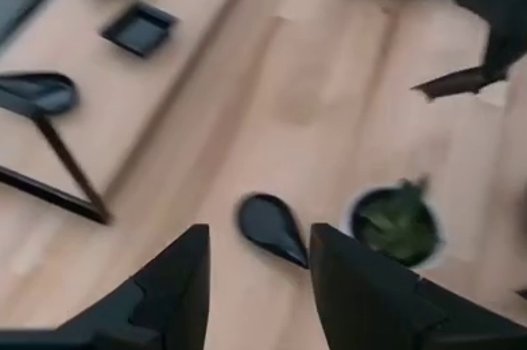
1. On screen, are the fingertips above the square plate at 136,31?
no
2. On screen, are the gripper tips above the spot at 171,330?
yes
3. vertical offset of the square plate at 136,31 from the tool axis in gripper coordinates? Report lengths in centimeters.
3.7 up
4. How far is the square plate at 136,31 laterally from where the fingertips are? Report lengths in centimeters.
10.4 to the left
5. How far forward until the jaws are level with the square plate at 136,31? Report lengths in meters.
0.392
